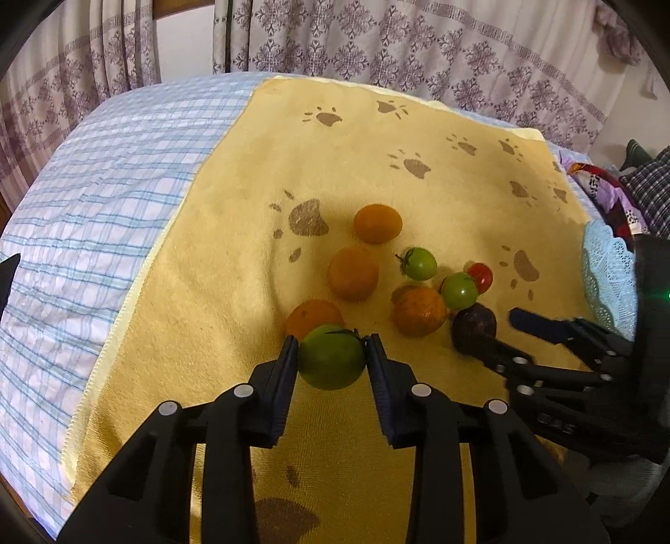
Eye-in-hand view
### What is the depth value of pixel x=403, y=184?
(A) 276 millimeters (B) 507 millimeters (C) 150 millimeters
(A) 276 millimeters

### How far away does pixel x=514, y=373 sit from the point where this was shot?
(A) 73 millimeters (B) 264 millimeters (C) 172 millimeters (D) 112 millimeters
(D) 112 millimeters

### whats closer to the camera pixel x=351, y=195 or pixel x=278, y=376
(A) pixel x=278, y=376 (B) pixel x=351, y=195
(A) pixel x=278, y=376

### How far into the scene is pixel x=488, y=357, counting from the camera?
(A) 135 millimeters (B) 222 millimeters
(A) 135 millimeters

